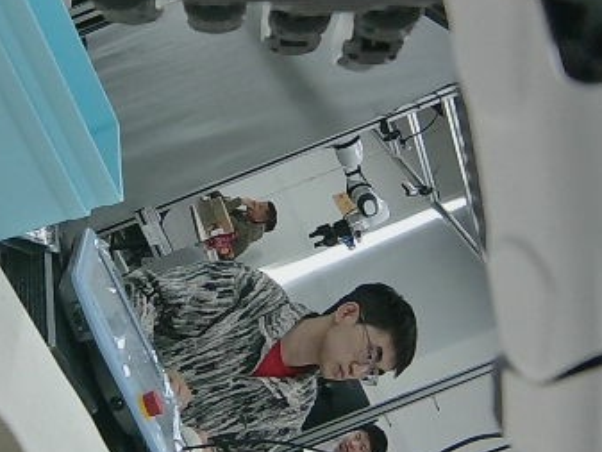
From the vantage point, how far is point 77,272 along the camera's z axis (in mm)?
742

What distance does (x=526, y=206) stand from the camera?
0.328ft

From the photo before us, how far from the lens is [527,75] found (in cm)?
8.7

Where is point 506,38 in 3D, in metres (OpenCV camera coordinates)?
(0.021, -0.019, 0.085)

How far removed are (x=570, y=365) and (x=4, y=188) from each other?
0.491 metres

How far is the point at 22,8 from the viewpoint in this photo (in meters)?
0.501

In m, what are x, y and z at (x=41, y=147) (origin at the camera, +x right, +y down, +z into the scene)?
(-0.172, -0.052, 0.533)

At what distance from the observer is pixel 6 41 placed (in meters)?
0.504

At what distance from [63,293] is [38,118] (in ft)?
0.740

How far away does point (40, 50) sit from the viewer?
20.16 inches

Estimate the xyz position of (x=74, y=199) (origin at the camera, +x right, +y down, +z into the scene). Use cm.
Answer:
(-15.5, -1.8, 55.1)

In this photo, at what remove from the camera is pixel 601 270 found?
10.3 cm

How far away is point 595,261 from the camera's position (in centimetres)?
10.3

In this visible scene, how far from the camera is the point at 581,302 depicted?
0.107 metres
